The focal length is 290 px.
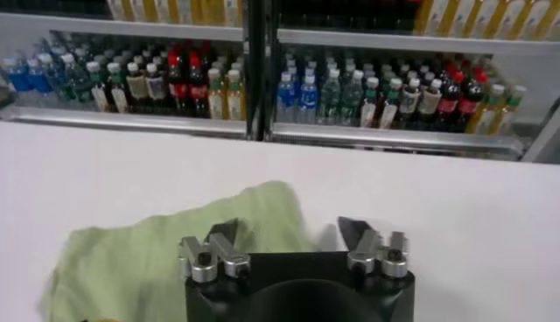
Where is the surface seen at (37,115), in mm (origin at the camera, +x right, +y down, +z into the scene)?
(-923, -182, 1079)

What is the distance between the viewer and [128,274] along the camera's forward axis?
0.190 meters

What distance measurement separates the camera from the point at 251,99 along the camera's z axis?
941 millimetres

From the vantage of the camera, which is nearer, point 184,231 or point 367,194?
point 184,231

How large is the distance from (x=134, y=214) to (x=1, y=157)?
0.159 m

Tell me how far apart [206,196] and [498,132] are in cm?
119.0

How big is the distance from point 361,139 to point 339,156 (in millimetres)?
777

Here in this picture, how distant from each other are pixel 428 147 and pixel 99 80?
122.9 cm

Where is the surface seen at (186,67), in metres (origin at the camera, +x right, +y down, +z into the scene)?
(-0.345, -0.345, 1.034)

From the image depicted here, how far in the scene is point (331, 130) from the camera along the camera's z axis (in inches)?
41.39

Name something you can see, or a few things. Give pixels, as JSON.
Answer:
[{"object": "green sleeve", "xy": [172, 243]}]

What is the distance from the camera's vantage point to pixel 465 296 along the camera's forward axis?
191 mm

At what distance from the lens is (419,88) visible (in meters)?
1.014

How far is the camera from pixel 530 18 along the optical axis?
868mm

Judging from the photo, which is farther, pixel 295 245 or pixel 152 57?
pixel 152 57

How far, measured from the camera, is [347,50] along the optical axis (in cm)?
115.0

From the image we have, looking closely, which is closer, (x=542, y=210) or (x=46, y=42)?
(x=542, y=210)

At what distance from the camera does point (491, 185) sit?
0.899 ft
